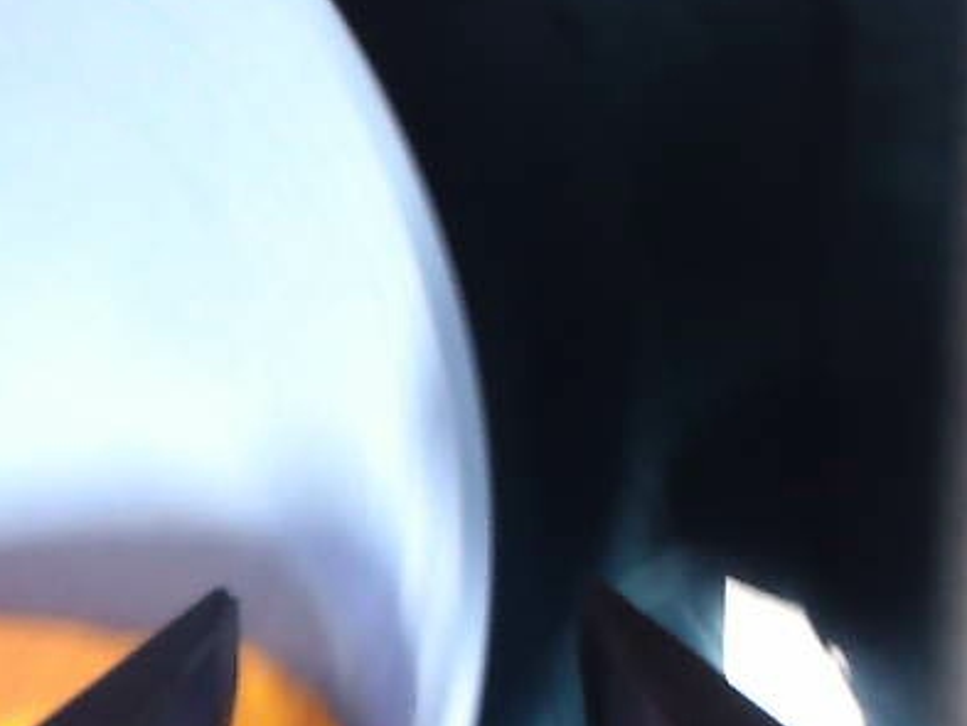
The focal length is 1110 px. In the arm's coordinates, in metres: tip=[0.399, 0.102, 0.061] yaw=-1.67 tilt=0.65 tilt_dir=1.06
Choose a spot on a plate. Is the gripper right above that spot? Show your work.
Plate: at (446, 508)
Spot straight below the gripper: (538, 557)
Offset right in the image ≈ -0.009 m
Offset up in the image ≈ 0.007 m
Image right, in the arm's axes = (cos(yaw), sin(yaw)) = (cos(-1.67), sin(-1.67)) = (-0.099, -0.995)
Image up, in the arm's axes = (-sin(yaw), cos(yaw)) = (0.995, -0.099)
Move = offset right × image right + offset up × image up = -0.009 × (-0.099, -0.995) + 0.007 × (0.995, -0.099) = (0.008, 0.008) m
Target = tip + move = (0.399, 0.102) + (0.008, 0.008) = (0.407, 0.110) m
Distance to move = √(0.008² + 0.008²) = 0.011 m
Lined up (within 0.02 m)? 0.011 < 0.02, so yes
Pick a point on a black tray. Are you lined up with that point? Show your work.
Black tray: at (707, 210)
Spot straight below the gripper: (538, 557)
Offset right in the image ≈ 0.021 m
Offset up in the image ≈ 0.046 m
Image right, in the arm's axes = (cos(yaw), sin(yaw)) = (cos(-1.67), sin(-1.67)) = (-0.099, -0.995)
Image up, in the arm's axes = (-sin(yaw), cos(yaw)) = (0.995, -0.099)
Move = offset right × image right + offset up × image up = 0.021 × (-0.099, -0.995) + 0.046 × (0.995, -0.099) = (0.044, -0.025) m
Target = tip + move = (0.399, 0.102) + (0.044, -0.025) = (0.443, 0.077) m
Distance to move = √(0.044² + (-0.025)²) = 0.051 m
Lined up (within 0.02 m)? 0.051 ≥ 0.02, so no
